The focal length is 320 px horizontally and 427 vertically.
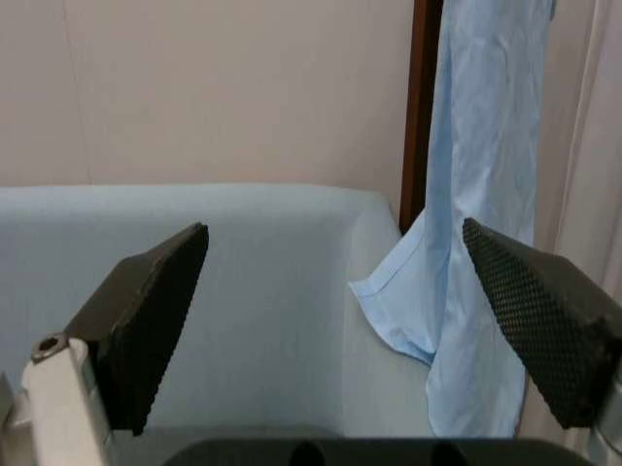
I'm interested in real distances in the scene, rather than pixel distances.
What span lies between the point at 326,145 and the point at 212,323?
0.370 metres

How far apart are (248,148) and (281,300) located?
10.20 inches

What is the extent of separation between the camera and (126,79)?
25.54 inches

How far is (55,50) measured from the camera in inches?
24.61

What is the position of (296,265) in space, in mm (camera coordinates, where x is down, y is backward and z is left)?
(46, -619, 22)

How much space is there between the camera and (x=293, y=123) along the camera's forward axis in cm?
68.1

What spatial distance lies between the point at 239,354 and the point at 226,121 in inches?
14.60

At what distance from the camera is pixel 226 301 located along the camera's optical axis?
0.629 meters

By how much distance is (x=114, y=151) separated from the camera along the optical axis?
682 millimetres

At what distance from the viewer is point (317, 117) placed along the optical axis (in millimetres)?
679

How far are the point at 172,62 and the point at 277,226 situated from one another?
337 millimetres

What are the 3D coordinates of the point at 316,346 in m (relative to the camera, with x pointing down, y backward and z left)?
(0.172, -0.647, -0.017)

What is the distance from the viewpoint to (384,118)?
68.5 cm

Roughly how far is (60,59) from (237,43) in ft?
1.172

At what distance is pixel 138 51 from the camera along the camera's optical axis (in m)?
0.636

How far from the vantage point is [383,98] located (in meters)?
0.675

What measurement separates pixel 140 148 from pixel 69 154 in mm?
153

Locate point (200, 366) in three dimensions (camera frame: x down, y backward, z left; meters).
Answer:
(0.207, -0.655, 0.224)
